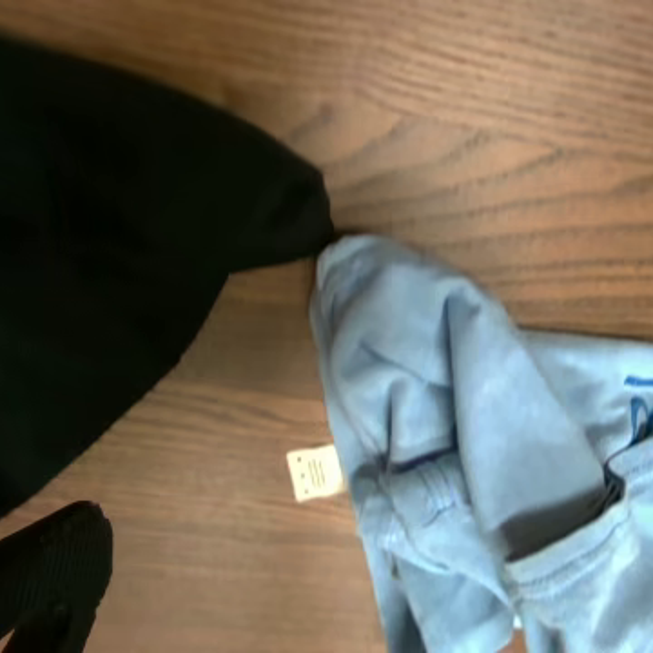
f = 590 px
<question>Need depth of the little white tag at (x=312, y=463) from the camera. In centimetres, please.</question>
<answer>27.3 centimetres</answer>
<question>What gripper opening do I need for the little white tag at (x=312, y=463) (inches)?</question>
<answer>0.9 inches</answer>
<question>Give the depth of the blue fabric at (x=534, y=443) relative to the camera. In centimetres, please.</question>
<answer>22.8 centimetres</answer>
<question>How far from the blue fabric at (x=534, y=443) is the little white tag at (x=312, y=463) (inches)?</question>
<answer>4.1 inches</answer>
